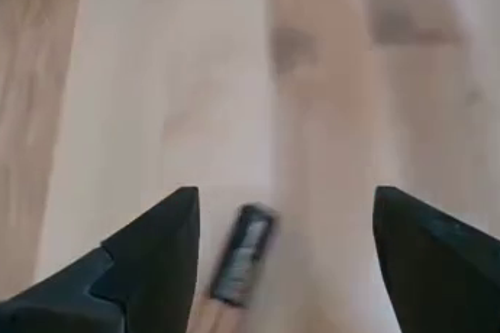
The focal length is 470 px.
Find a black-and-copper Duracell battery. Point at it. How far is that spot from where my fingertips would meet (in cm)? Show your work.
Where the fingertips would meet: at (285, 208), depth ≈ 10.9 cm
Black-and-copper Duracell battery: at (225, 304), depth ≈ 15.4 cm
Ahead = object depth − fingertip depth = 15.4 − 10.9 = 4.5 cm
Right of the fingertips ≈ -1.5 cm
Down from the fingertips ≈ 3.9 cm
Straight-line distance = √(ahead² + right² + down²) = √(4.5² + (-1.5)² + 3.9²) = 6.1 cm
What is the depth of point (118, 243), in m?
0.076
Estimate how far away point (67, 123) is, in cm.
18.8
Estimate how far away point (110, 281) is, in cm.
6.4
